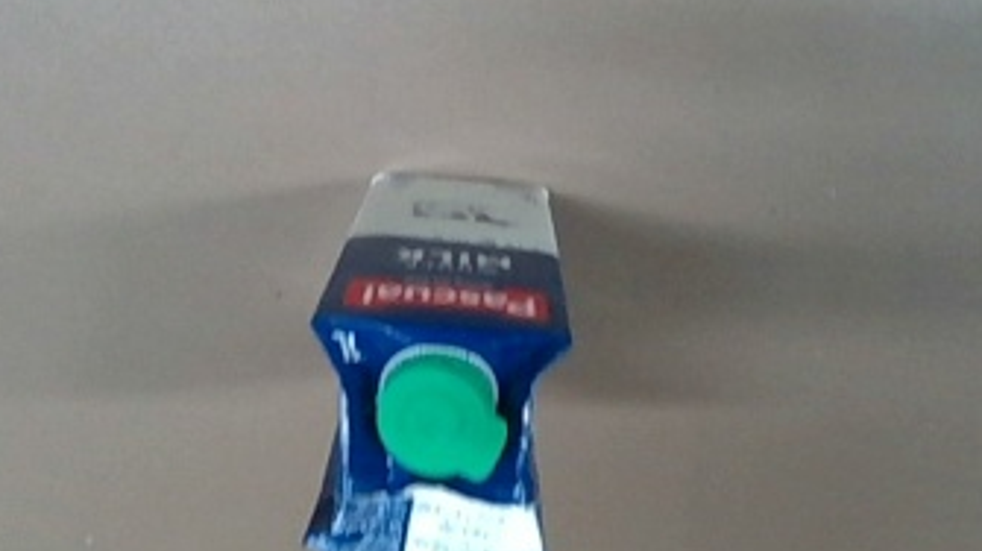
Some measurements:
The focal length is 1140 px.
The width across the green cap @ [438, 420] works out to 3.4 centimeters.
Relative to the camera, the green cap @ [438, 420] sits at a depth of 30.1 centimeters.
